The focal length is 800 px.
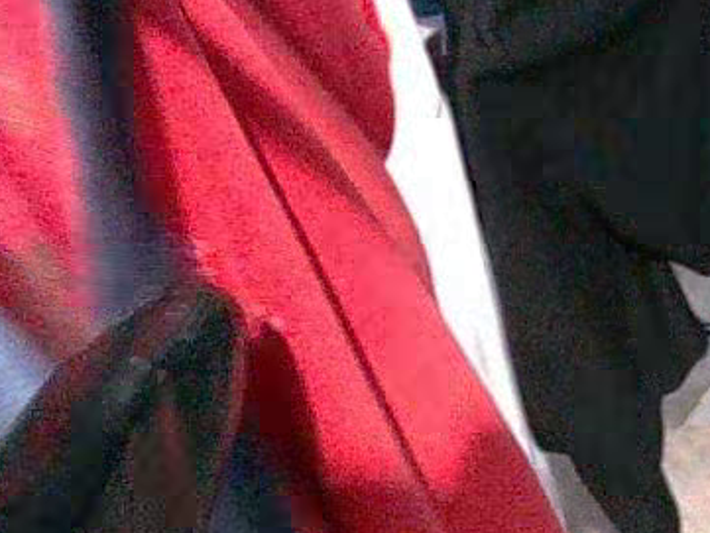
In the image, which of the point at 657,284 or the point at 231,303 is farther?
the point at 657,284

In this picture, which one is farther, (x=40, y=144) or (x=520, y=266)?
(x=520, y=266)

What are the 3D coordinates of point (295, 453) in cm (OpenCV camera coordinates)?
(-0.8, 2.5, 10.8)

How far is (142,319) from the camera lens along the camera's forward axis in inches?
3.41

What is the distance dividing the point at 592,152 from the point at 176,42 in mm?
372

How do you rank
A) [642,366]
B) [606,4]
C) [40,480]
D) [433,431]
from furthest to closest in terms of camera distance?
[642,366], [606,4], [433,431], [40,480]

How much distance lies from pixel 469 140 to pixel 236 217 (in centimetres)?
30.1

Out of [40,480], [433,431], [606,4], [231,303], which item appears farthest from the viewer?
[606,4]

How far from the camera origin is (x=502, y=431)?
0.440ft

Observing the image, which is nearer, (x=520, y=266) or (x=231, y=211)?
(x=231, y=211)

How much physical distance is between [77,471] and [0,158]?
52 millimetres

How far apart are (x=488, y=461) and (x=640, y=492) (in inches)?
18.56

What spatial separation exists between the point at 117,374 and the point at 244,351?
0.091 feet

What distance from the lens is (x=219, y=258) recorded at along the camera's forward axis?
4.27 inches

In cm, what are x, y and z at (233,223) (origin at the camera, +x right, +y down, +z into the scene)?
(-1.6, -0.6, 10.8)

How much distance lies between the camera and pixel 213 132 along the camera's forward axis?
0.11m

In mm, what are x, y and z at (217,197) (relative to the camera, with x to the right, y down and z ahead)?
(-18, -9, 108)

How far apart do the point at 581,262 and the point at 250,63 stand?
1.259ft

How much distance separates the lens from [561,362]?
0.47 metres

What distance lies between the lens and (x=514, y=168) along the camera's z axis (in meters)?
0.41

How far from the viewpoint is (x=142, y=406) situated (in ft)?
0.24

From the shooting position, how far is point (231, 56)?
0.359 feet

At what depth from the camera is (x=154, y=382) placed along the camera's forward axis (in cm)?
7.6
